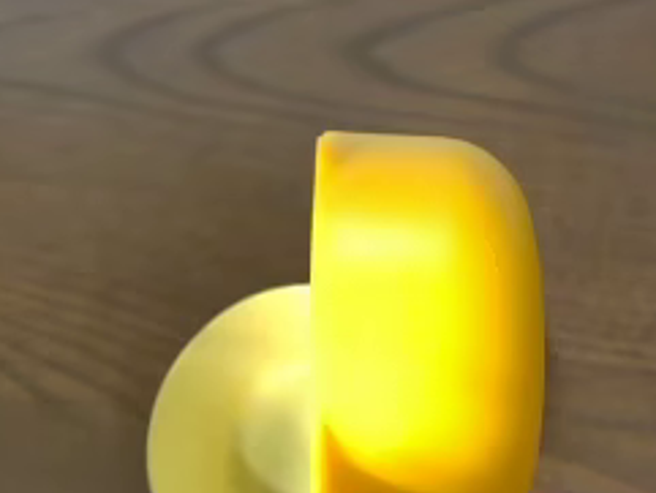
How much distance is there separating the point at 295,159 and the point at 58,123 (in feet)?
0.656

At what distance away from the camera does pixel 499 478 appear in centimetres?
10.3

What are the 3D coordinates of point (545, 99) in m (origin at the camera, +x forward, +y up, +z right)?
(0.458, 0.073, 0.110)

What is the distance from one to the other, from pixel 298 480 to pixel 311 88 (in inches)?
9.74

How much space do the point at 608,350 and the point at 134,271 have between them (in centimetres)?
27.3

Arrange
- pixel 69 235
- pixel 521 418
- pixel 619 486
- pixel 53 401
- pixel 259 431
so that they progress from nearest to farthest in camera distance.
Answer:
pixel 521 418 < pixel 619 486 < pixel 259 431 < pixel 53 401 < pixel 69 235

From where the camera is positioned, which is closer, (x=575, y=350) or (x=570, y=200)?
(x=575, y=350)

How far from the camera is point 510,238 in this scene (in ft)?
0.348

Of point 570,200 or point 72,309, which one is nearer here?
point 570,200

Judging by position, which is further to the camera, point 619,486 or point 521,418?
point 619,486

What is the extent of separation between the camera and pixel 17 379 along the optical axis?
517 mm

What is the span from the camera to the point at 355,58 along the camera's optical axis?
526 mm

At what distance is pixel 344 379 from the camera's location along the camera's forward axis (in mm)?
101

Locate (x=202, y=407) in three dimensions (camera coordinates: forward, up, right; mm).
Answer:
(373, -69, -54)

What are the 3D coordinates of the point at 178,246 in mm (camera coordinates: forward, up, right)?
(514, -1, -87)

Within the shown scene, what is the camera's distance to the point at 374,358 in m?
0.101

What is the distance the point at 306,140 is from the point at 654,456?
0.257 m

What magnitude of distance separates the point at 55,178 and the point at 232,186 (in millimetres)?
143

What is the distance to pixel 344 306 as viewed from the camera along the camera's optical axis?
0.334 ft

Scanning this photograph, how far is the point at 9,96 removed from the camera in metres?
0.650

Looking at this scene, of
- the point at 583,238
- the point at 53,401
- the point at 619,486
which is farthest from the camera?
the point at 53,401

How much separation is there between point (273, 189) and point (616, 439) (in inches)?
9.23

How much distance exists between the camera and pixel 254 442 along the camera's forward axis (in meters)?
0.385
